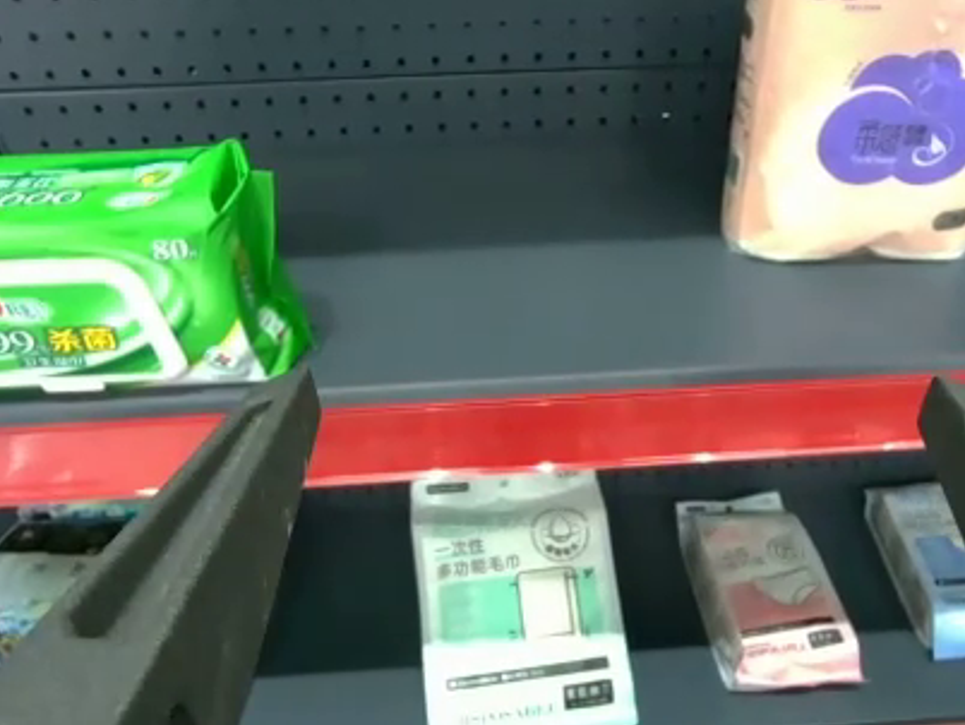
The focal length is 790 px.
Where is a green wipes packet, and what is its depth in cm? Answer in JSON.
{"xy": [51, 265], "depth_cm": 34.2}
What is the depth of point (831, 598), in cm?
72.4
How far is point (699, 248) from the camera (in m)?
0.487
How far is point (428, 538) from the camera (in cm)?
72.2
